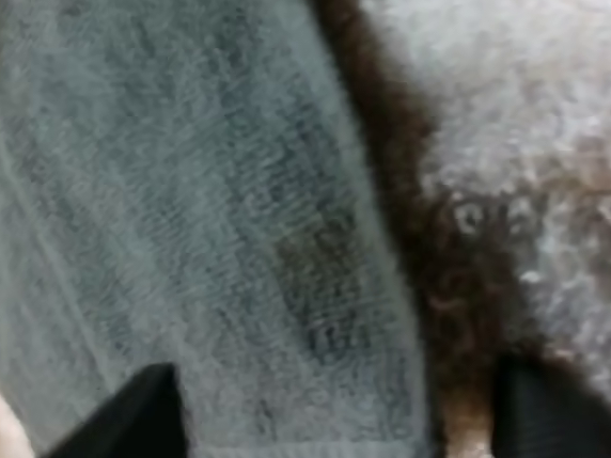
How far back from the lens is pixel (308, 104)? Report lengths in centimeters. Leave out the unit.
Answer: 10.9
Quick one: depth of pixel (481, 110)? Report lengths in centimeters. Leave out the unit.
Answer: 9.6
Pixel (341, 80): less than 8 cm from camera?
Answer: No
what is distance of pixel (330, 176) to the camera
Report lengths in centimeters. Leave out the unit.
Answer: 11.2
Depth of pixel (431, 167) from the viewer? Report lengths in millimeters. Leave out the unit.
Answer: 105
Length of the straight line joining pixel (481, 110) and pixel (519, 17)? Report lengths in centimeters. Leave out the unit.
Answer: 1.4
